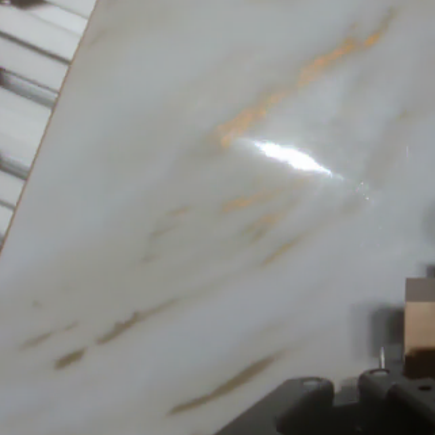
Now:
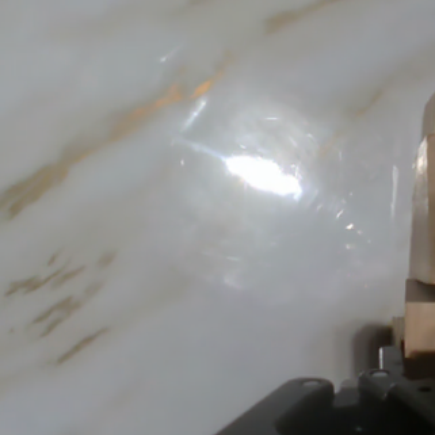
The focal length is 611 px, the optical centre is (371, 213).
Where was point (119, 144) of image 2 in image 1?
[305, 89]
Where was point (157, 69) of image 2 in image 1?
[334, 26]
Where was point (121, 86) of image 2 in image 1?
[305, 41]
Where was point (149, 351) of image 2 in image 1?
[333, 257]
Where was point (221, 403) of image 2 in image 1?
[391, 297]
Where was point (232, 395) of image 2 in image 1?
[400, 291]
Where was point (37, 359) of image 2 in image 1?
[244, 265]
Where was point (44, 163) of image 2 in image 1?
[245, 106]
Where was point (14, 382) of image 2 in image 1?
[226, 284]
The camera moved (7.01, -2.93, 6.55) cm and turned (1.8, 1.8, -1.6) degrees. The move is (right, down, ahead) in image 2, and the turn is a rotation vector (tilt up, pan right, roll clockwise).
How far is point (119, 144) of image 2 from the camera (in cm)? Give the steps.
In image 1: (305, 89)
Lens distortion: small
Corrected for the turn = (305, 89) rotated by (-1.8, -1.8, 1.6) degrees = (289, 106)
Parallax in x = 289 - 119 = 170 px
Pixels from centre = 289 - 371 = -82 px
Depth = (focal length * move right - pixels from centre * move ahead) / parallax = (611 * 7.01 - (-82) * 6.55) / 170 = (4283.11 - (-537.1)) / 170 = 4820.21 / 170 = 28.4 cm
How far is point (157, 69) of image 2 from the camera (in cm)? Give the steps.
In image 1: (334, 26)
Lens distortion: small
Corrected for the turn = (334, 26) rotated by (-1.8, -1.8, 1.6) degrees = (320, 45)
Parallax in x = 320 - 157 = 163 px
Pixels from centre = 320 - 371 = -51 px
Depth = (focal length * move right - pixels from centre * move ahead) / parallax = (611 * 7.01 - (-51) * 6.55) / 163 = (4283.11 - (-334.05)) / 163 = 4617.16 / 163 = 28.3 cm
